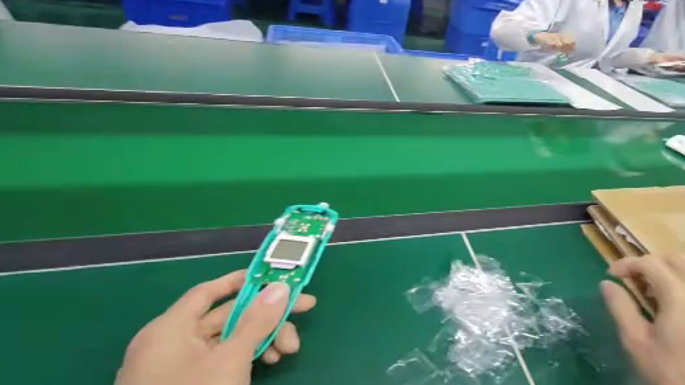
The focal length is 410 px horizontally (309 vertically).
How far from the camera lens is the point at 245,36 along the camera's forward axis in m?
1.94

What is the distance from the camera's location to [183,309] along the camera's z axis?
32.2 cm

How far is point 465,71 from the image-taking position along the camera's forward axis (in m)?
0.86

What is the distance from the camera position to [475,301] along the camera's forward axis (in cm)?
38.4

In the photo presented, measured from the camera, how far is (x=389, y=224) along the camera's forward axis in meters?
0.47

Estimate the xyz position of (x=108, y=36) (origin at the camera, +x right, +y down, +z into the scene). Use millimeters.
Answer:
(-816, -759, 1708)

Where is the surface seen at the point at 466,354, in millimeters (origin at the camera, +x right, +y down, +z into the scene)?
(100, 168, 352)

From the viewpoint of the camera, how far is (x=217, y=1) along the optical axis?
2.65 meters

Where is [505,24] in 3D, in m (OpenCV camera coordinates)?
(0.431, -0.613, 0.990)

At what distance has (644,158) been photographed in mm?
1585

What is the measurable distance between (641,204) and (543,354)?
254 millimetres

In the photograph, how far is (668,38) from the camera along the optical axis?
3.821 feet

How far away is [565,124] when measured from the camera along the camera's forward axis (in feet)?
4.46
